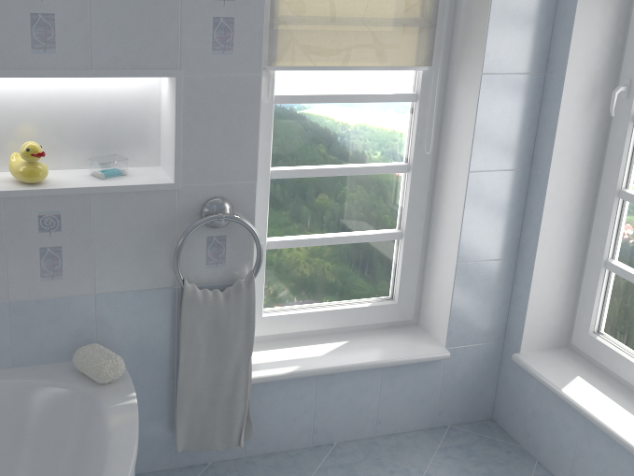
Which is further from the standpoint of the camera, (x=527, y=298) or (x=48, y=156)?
(x=527, y=298)

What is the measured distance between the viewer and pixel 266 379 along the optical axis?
2.78 metres

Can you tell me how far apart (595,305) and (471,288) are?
43 cm

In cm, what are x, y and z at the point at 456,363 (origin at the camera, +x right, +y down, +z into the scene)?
(51, 46, 312)

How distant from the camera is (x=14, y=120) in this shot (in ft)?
7.90

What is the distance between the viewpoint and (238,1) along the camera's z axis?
92.9 inches

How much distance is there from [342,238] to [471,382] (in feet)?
2.47

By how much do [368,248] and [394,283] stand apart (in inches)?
7.7

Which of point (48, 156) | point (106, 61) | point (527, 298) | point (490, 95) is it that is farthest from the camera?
point (527, 298)

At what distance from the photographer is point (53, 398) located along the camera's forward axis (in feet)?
7.89

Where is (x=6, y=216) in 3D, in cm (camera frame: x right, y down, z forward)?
(-88, -6, 230)

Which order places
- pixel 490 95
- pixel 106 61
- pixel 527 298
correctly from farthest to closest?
pixel 527 298, pixel 490 95, pixel 106 61

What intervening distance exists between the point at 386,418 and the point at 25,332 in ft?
4.43

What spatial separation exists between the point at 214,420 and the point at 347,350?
566 mm

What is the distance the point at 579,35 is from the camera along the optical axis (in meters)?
2.72

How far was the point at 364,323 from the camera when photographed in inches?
123

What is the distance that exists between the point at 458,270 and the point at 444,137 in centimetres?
47

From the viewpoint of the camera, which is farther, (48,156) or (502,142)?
(502,142)

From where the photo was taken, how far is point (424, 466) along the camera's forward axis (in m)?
2.94

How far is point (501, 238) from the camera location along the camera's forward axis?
9.86 ft

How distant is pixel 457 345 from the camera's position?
3.09 meters

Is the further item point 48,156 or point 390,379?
point 390,379

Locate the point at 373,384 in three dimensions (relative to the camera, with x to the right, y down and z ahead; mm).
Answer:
(200, 527, 3007)
